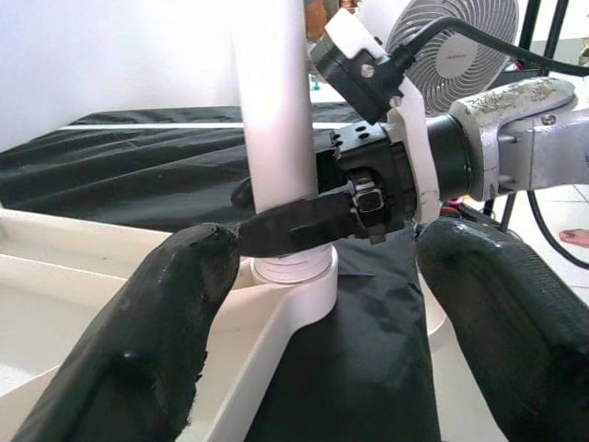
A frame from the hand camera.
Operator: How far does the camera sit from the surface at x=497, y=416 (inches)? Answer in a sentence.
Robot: The surface at x=497, y=416 lies at roughly 2.8in from the camera.
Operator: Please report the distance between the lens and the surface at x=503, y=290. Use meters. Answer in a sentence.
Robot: Relative to the camera, the surface at x=503, y=290 sits at a depth of 0.067m.
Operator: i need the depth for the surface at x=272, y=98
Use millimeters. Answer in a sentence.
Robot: Relative to the camera, the surface at x=272, y=98 sits at a depth of 185mm.
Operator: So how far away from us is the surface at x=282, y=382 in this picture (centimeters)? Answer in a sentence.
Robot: The surface at x=282, y=382 lies at roughly 20.5cm from the camera.
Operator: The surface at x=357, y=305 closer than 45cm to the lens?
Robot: Yes
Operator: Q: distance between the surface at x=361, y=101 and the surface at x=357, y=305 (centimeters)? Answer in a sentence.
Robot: Taking depth into account, the surface at x=361, y=101 and the surface at x=357, y=305 are 13.4cm apart.
